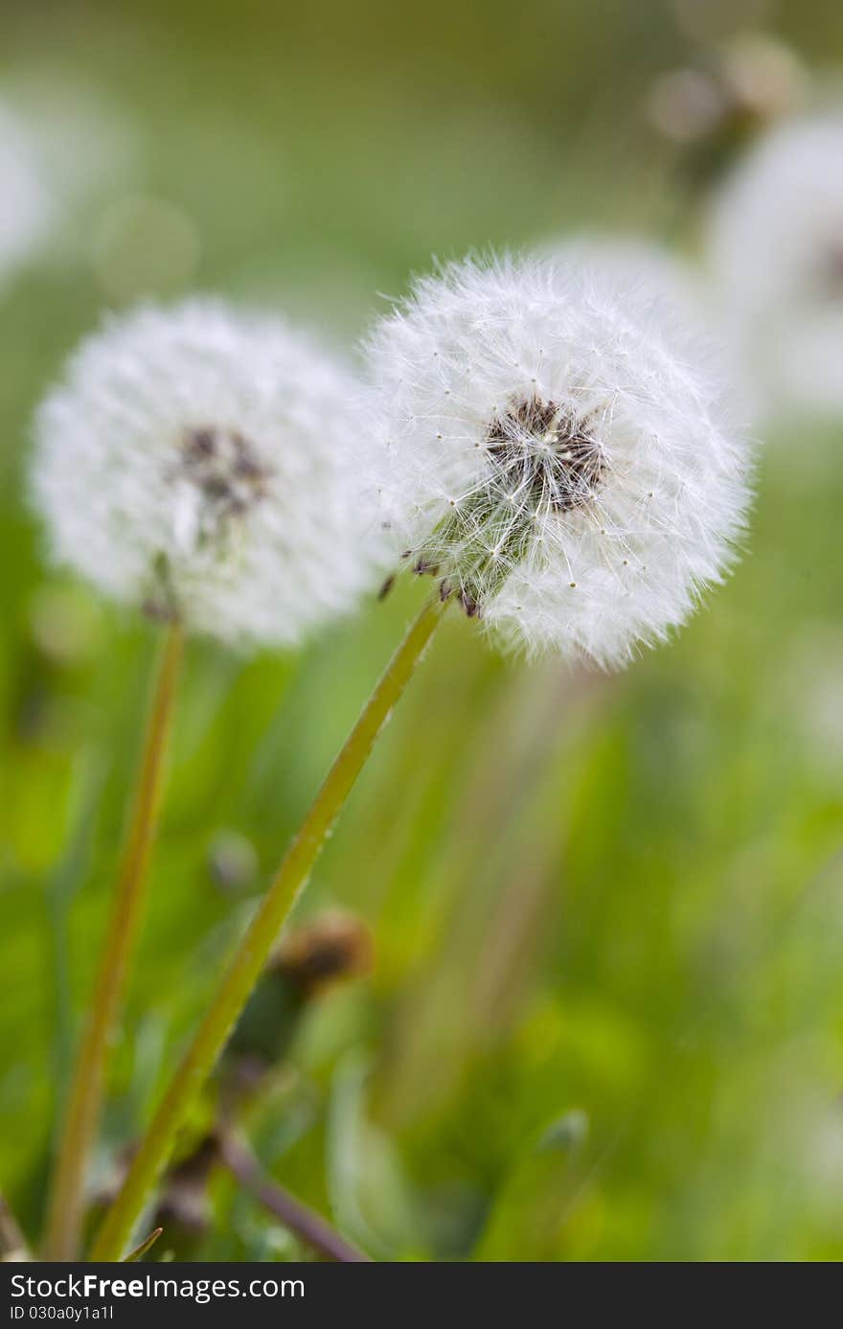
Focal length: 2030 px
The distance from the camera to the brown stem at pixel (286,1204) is 26 centimeters.
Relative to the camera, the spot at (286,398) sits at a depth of 27 centimeters.
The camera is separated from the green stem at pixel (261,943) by 21 centimeters.
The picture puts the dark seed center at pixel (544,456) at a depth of 22 centimeters.
